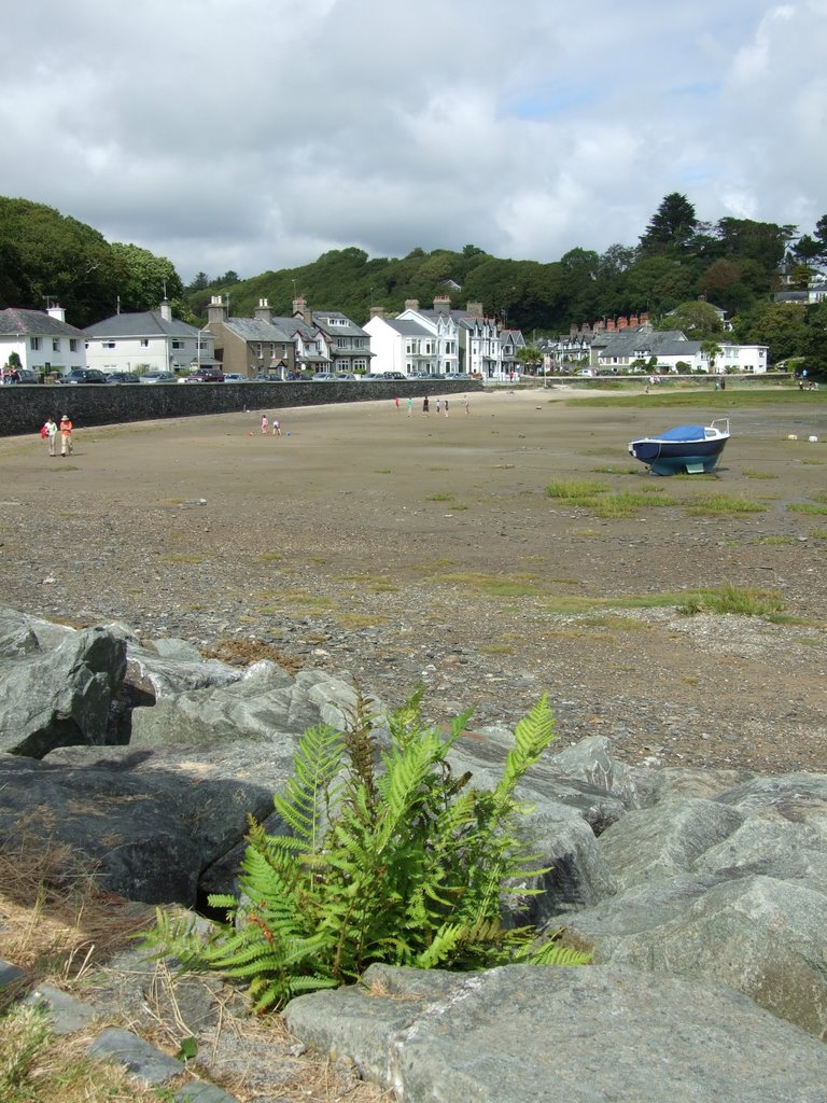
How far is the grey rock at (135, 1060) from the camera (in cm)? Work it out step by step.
Opposite edges: (95, 1037), (177, 1075)
True size ≈ 25.7 cm
Size in pixels = √((177 - 95)² + (1075 - 1037)²) = 90 px
Focal length ≈ 1020 px
Depth = focal length · true size / size in pixels = 1020 · 25.7 / 90 = 291.3 cm
